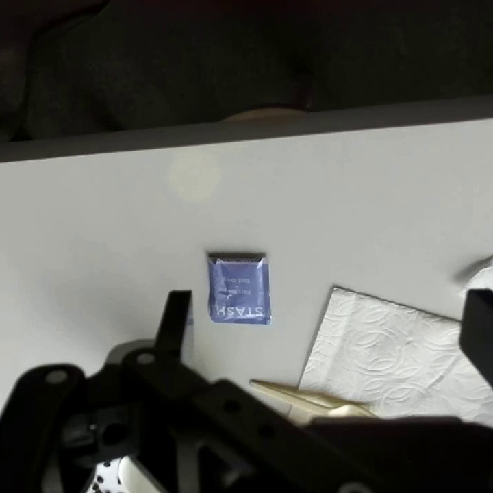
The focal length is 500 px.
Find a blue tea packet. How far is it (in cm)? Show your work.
Pixel: (239, 291)
Opposite edges: (209, 288), (269, 288)
Span in pixels = 269 − 209 = 60 px
True span ≈ 6.0 cm
Depth = focal length × true span ÷ span in pixels = 500 × 6.0 ÷ 60 = 50.0 cm
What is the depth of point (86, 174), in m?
0.481
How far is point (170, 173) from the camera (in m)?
0.464
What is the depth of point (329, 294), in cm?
48.6
